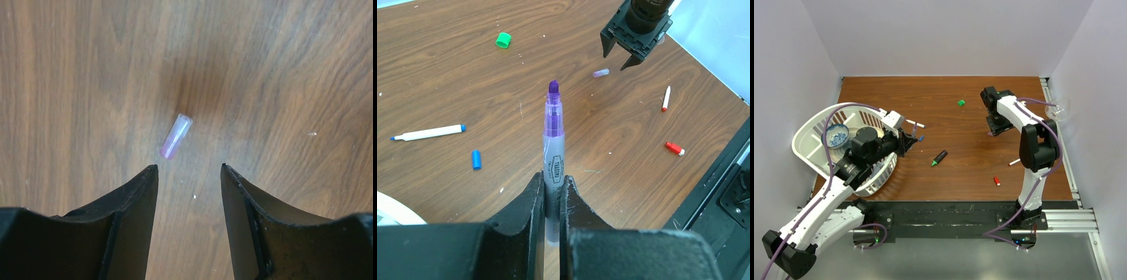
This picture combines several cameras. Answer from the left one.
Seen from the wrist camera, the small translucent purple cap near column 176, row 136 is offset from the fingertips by 0.011 meters to the left.
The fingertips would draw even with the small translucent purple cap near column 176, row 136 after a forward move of 0.045 meters.
